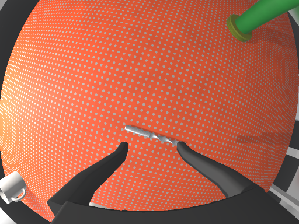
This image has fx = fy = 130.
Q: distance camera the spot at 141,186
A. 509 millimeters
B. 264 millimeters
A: B
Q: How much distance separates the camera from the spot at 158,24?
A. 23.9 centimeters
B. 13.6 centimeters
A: A
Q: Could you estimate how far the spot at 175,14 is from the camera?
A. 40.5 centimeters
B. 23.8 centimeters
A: B
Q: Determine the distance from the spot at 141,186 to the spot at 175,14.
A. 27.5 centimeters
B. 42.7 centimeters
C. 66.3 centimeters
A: B
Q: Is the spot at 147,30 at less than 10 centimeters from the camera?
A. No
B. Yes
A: A
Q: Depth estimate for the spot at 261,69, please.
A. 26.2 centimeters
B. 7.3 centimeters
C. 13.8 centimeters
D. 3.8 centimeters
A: A
